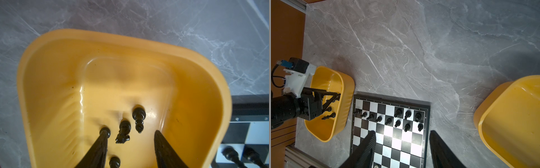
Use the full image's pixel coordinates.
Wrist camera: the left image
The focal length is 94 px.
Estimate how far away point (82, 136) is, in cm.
16.1
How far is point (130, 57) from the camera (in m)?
0.120
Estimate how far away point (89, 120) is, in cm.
15.2
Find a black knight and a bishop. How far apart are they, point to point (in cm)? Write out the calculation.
Black knight: pixel (123, 131), depth ≈ 13.2 cm
Bishop: pixel (139, 117), depth ≈ 12.8 cm
Gap in the image plane ≈ 2.9 cm
Depth gap = 13.2 − 12.8 = 0.4 cm
Straight-line distance = √(gap in the image plane² + depth gap²) = √(2.9² + 0.4²) = 2.9 cm
